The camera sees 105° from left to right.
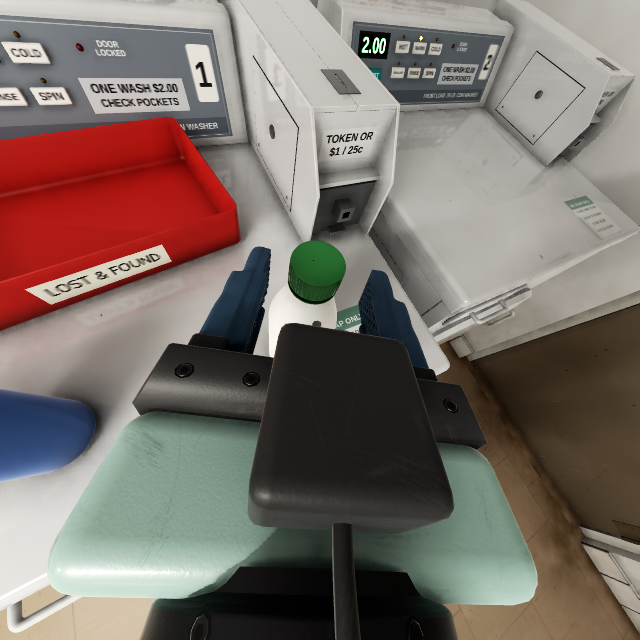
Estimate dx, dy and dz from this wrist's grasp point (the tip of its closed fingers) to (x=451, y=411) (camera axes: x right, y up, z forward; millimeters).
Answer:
(41, -55, -82)

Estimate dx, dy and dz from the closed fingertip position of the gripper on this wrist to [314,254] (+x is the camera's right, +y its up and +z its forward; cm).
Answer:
(-0.3, 1.7, 0.8)

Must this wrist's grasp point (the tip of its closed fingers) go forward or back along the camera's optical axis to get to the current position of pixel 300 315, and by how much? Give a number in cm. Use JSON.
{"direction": "forward", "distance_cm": 3.5}

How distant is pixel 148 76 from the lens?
0.382m

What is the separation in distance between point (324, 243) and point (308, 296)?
0.127ft

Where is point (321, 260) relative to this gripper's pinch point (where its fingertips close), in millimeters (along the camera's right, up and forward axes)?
(2, 13, 7)

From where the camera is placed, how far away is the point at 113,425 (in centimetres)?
26.9

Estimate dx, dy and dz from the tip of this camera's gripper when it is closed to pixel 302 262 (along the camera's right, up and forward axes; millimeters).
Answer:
(-10, 11, 3)

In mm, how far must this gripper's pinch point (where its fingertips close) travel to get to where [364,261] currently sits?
298

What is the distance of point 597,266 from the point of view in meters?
0.826

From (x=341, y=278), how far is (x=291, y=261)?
0.034 m

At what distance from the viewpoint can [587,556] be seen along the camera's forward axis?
45.35 inches

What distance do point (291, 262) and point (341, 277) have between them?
3.4 centimetres

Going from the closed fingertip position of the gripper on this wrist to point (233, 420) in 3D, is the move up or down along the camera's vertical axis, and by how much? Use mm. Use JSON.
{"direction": "down", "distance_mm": 52}

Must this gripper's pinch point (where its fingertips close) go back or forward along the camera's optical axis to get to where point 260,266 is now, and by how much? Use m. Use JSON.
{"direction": "back", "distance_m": 0.029}

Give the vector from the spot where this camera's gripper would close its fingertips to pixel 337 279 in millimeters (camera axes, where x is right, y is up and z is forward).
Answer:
(12, -1, 3)

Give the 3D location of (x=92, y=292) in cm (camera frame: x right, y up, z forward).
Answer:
(-29.1, 3.5, 31.1)

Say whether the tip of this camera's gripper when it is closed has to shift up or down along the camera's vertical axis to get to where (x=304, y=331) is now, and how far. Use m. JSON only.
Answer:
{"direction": "down", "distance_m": 0.030}

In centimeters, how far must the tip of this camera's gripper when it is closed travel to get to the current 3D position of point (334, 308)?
6.0

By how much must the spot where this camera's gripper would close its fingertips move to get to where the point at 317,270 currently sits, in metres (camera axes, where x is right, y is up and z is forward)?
(-0.001, 0.005, 0.003)
